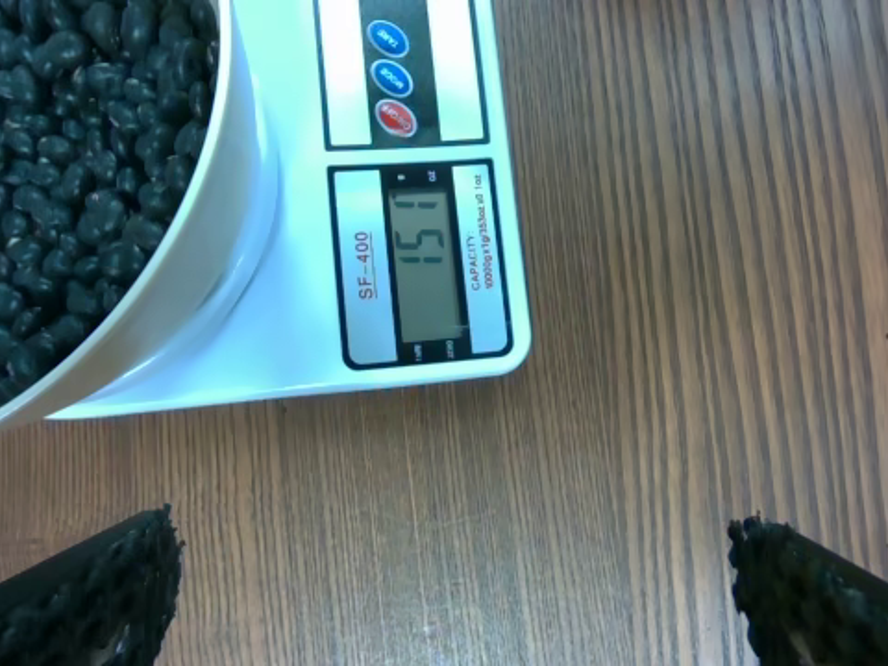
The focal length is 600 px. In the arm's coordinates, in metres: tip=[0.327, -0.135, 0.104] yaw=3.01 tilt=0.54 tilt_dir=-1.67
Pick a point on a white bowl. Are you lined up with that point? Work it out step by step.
White bowl: pixel (130, 332)
Where the gripper would land: (475, 456)
Gap right in the image ≈ -0.068 m
Gap up in the image ≈ 0.035 m
Image right, in the arm's axes = (cos(yaw), sin(yaw)) = (cos(3.01), sin(3.01)) = (-0.991, 0.131)
Image up, in the arm's axes = (-sin(yaw), cos(yaw)) = (-0.131, -0.991)
Move = gap right * image right + gap up * image up = -0.068 * (-0.991, 0.131) + 0.035 * (-0.131, -0.991) = (0.063, -0.044) m
Goal = tip + move = (0.327, -0.135) + (0.063, -0.044) = (0.390, -0.179) m
Length of the move = sqrt(0.063^2 + (-0.044)^2) = 0.077 m
Lined up (within 0.02 m)? 0.077 >= 0.02, so no
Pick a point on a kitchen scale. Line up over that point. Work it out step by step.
Kitchen scale: pixel (369, 298)
Where the gripper would land: (475, 456)
Gap right in the image ≈ -0.034 m
Gap up in the image ≈ 0.053 m
Image right, in the arm's axes = (cos(yaw), sin(yaw)) = (cos(3.01), sin(3.01)) = (-0.991, 0.131)
Image up, in the arm's axes = (-sin(yaw), cos(yaw)) = (-0.131, -0.991)
Move = gap right * image right + gap up * image up = -0.034 * (-0.991, 0.131) + 0.053 * (-0.131, -0.991) = (0.027, -0.057) m
Goal = tip + move = (0.327, -0.135) + (0.027, -0.057) = (0.354, -0.192) m
Length of the move = sqrt(0.027^2 + (-0.057)^2) = 0.063 m
Lined up already (within 0.02 m)? 0.063 >= 0.02, so no
